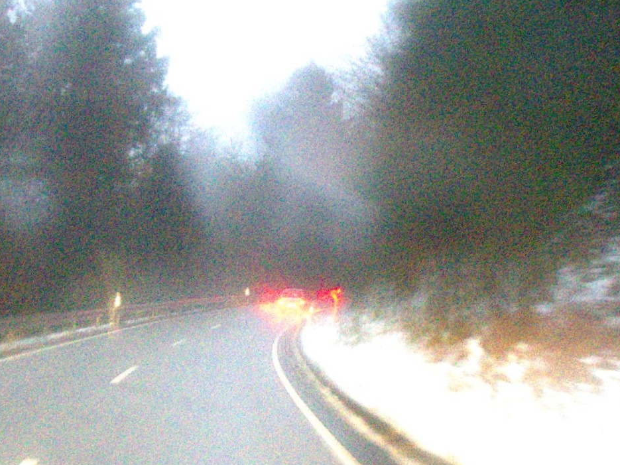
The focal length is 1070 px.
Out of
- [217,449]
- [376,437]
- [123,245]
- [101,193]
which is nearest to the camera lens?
[217,449]

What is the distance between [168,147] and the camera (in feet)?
218

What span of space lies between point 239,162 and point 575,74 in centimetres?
5929

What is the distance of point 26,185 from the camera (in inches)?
1710

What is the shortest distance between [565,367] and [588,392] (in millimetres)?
846

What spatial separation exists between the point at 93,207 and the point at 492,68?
3731cm

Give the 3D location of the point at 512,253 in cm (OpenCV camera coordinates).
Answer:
(370, 38, 2009)

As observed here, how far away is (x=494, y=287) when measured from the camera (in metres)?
17.9

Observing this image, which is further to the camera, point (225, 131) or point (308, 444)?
point (225, 131)

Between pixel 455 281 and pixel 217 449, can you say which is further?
pixel 455 281

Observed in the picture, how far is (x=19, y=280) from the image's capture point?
4356 cm

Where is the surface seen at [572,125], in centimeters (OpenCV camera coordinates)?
(424, -165, 1797)

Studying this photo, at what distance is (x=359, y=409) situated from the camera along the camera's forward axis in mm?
14108

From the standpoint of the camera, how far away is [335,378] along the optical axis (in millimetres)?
17776

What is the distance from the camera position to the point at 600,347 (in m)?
13.2

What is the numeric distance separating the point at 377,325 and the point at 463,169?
490cm

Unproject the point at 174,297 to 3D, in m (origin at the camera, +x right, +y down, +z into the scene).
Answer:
(-9.68, 4.39, 75.65)

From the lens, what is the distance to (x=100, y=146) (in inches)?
2331

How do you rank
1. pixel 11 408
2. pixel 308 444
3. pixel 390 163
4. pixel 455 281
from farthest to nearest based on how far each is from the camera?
pixel 390 163
pixel 455 281
pixel 11 408
pixel 308 444

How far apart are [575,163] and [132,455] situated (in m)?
12.4

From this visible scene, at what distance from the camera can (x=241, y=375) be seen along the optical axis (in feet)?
62.9

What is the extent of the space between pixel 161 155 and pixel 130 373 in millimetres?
47365

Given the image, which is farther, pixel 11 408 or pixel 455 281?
pixel 455 281
